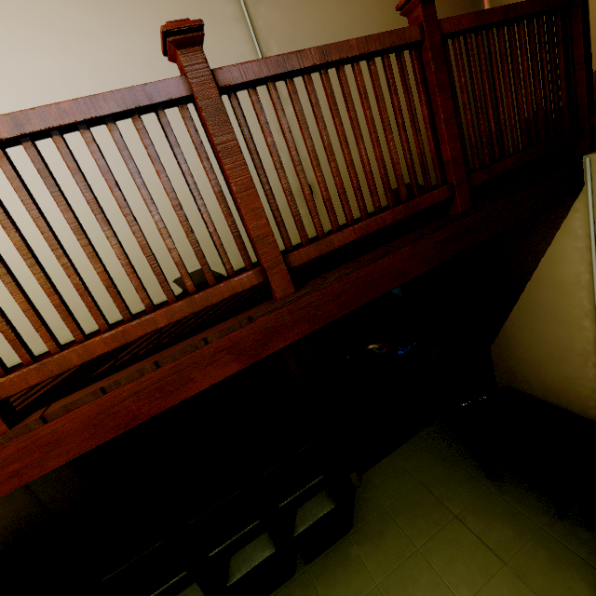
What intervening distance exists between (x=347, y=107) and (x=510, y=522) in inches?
148

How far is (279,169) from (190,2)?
6.98 ft

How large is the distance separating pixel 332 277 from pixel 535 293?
2.31m

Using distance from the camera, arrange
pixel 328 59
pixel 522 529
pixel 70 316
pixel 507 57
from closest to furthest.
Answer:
pixel 70 316 → pixel 328 59 → pixel 507 57 → pixel 522 529

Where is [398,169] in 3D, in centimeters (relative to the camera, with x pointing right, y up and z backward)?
(51, 65, -151)

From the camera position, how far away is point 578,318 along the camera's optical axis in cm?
243

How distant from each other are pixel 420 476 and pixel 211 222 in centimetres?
378

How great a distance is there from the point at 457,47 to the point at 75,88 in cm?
248

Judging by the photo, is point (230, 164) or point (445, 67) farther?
point (445, 67)

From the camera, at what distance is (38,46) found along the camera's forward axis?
2.01 m

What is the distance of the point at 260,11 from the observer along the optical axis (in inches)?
97.8

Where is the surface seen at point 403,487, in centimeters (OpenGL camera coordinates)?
(123, -220, -346)

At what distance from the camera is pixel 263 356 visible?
4.43 feet

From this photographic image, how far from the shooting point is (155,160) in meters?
1.11

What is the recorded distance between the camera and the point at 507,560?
2.57 m

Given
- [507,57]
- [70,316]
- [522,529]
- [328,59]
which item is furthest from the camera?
[522,529]

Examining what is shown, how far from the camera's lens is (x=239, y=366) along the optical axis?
4.32ft

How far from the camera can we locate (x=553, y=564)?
2445 mm

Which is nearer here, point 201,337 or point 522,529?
point 201,337

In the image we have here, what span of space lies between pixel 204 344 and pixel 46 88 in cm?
228

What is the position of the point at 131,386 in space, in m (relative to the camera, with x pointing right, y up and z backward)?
(-0.65, -0.35, -1.16)

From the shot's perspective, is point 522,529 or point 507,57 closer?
point 507,57

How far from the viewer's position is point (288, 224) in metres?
2.85
